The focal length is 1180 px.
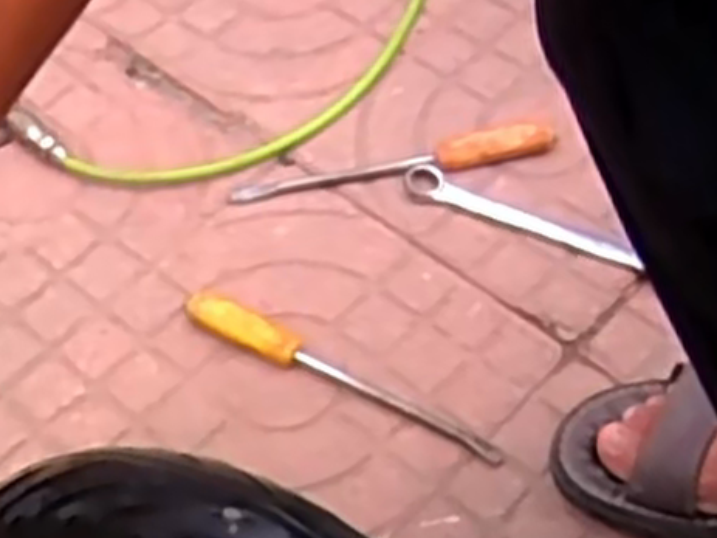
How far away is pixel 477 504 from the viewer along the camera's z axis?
77.9 centimetres

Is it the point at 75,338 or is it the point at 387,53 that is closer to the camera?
the point at 75,338

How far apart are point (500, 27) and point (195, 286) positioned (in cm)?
36.9

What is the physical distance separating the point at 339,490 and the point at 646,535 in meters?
0.206

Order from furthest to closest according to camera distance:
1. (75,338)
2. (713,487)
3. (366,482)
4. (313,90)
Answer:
1. (313,90)
2. (75,338)
3. (366,482)
4. (713,487)

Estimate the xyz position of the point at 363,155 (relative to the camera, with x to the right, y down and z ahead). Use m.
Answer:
(0.004, -0.091, 0.970)

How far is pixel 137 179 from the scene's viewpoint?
978 millimetres

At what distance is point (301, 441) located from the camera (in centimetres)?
81.4

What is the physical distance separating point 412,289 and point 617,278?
6.05 inches

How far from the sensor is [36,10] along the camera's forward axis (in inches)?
12.88

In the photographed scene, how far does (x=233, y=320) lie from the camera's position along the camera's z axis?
2.858 ft

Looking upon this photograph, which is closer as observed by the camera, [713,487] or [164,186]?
[713,487]

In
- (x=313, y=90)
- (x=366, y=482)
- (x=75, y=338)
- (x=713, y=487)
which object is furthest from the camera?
(x=313, y=90)

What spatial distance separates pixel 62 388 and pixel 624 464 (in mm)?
406

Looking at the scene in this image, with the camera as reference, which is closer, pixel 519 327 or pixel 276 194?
pixel 519 327

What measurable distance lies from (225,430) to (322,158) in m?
0.260

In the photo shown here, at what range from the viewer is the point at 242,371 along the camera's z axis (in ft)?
2.800

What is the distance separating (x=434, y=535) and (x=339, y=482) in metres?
0.075

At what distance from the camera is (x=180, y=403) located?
83.9cm

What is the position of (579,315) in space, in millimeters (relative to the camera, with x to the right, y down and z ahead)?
(164, 34, 863)

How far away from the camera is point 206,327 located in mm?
876

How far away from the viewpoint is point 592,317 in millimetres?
860

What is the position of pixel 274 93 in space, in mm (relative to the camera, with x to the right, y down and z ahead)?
(-71, -149, 1030)
